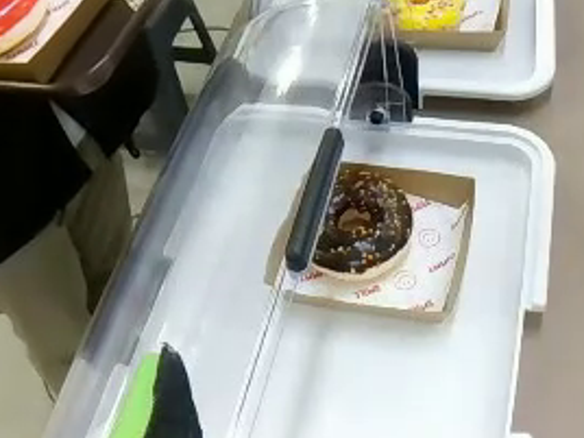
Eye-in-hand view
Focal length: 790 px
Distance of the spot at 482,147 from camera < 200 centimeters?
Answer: yes
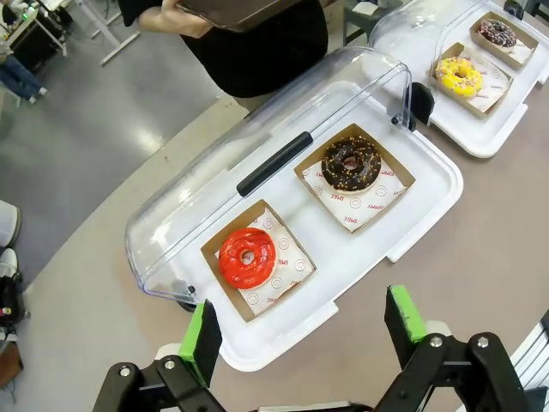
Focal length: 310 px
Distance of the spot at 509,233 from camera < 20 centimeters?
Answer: no
